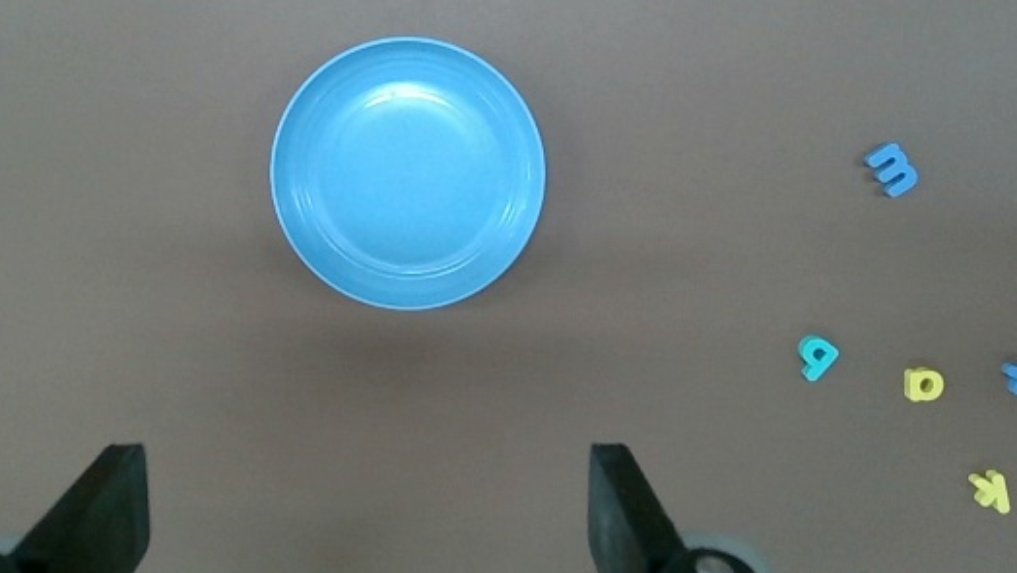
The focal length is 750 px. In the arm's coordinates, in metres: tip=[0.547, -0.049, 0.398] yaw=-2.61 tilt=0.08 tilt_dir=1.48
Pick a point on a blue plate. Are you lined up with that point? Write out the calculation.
Blue plate: pixel (408, 175)
Where the gripper would land: (428, 177)
Gap right in the image ≈ -0.014 m
Gap up in the image ≈ 0.001 m
Image right, in the arm's axes = (cos(yaw), sin(yaw)) = (cos(-2.61), sin(-2.61)) = (-0.862, -0.507)
Image up, in the arm's axes = (-sin(yaw), cos(yaw)) = (0.507, -0.862)
Move = gap right × image right + gap up × image up = -0.014 × (-0.862, -0.507) + 0.001 × (0.507, -0.862) = (0.013, 0.006) m
Goal = tip + move = (0.547, -0.049) + (0.013, 0.006) = (0.560, -0.043) m
Length of the move = √(0.013² + 0.006²) = 0.014 m
Lined up (within 0.02 m)? 0.014 < 0.02, so yes
